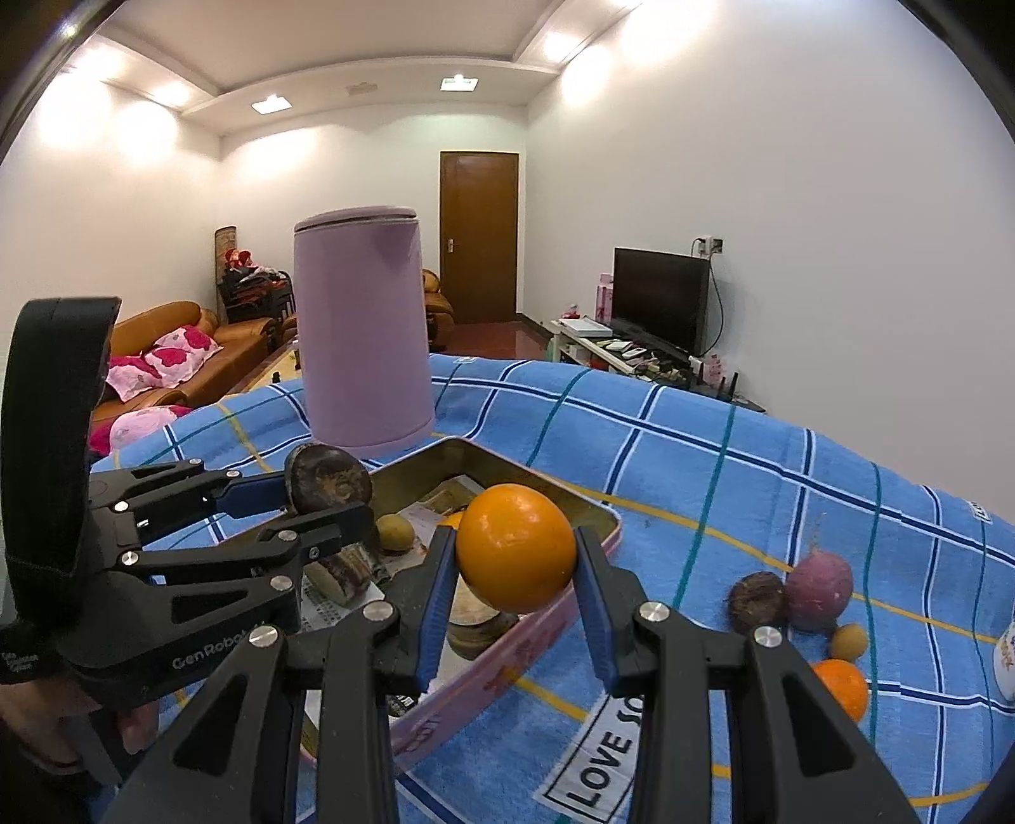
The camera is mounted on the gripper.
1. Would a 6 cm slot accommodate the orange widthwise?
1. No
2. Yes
2. Yes
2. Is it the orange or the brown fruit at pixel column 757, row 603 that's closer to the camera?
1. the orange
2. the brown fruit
1. the orange
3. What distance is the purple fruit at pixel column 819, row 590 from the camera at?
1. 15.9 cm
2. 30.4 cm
1. 15.9 cm
